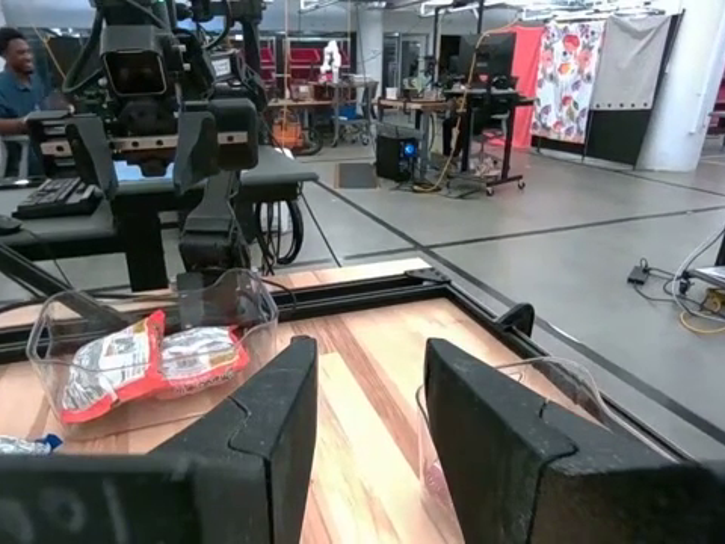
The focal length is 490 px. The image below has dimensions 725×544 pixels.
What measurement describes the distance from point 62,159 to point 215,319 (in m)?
0.34

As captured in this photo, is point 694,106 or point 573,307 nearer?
point 573,307

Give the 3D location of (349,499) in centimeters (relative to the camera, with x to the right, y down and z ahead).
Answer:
(-1.3, 21.3, 45.1)

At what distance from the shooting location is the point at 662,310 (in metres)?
3.01

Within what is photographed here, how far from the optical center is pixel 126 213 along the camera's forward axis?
104.1 cm

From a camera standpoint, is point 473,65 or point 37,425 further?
point 473,65

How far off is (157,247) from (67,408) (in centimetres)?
63.4

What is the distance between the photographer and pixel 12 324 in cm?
73.1

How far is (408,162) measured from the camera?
230.52 inches

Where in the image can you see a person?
(9,76)

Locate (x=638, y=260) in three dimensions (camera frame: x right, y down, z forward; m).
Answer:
(2.040, -0.084, 3.740)

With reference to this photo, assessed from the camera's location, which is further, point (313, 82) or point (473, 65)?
point (313, 82)

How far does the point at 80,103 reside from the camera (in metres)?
0.41

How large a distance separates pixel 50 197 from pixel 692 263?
153.68 inches

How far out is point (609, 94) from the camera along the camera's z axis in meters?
6.26

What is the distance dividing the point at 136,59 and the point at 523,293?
10.068 feet

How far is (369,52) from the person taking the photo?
611.8 centimetres

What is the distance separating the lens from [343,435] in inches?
20.96
